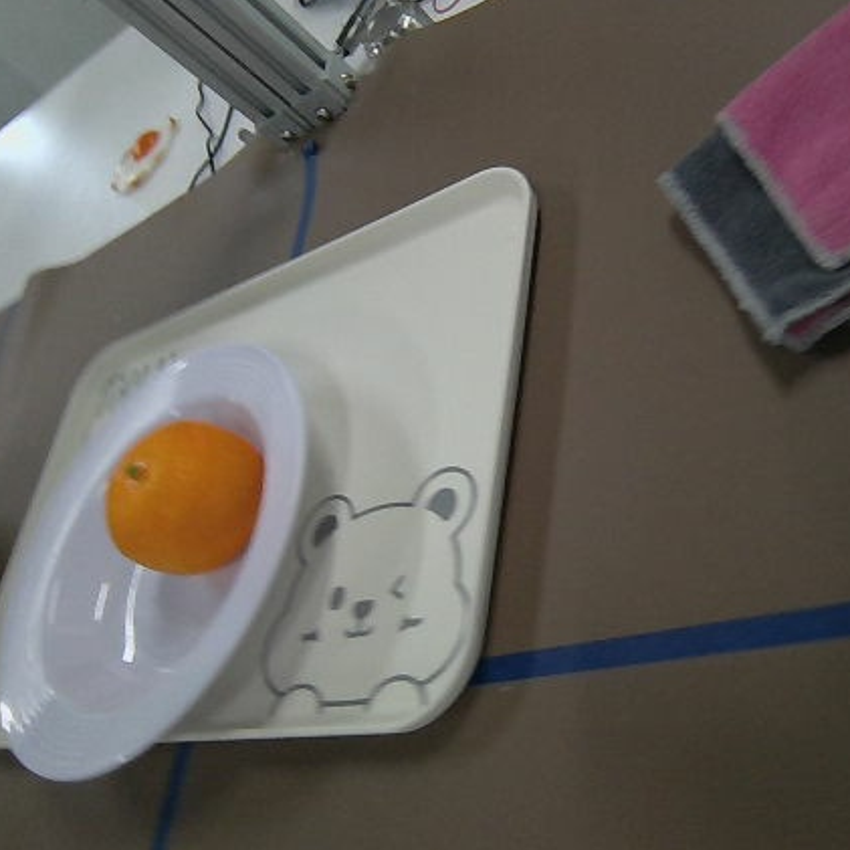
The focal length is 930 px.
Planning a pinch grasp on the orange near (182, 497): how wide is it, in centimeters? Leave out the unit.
6.8
